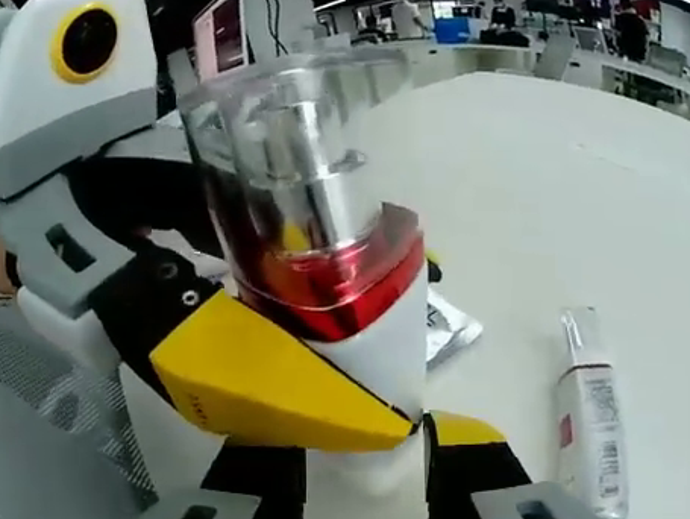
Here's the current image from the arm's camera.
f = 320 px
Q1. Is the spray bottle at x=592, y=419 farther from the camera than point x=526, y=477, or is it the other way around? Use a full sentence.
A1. Between the spray bottle at x=592, y=419 and point x=526, y=477, the more distant from the lens is the spray bottle at x=592, y=419.

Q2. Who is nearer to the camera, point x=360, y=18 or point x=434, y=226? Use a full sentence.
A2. Between point x=434, y=226 and point x=360, y=18, the nearer to the camera turns out to be point x=434, y=226.

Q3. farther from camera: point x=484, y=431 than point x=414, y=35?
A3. no

